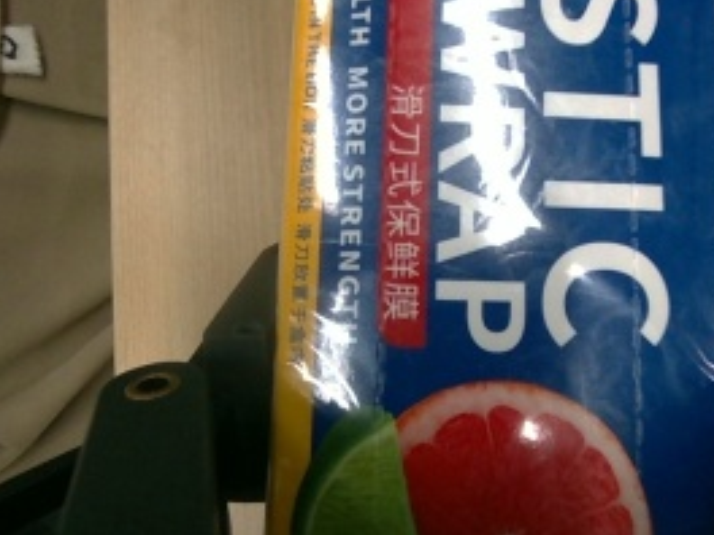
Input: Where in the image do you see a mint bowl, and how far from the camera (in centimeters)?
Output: I can't spot any mint bowl.
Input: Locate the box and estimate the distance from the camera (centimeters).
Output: 544,206, 6.9 cm
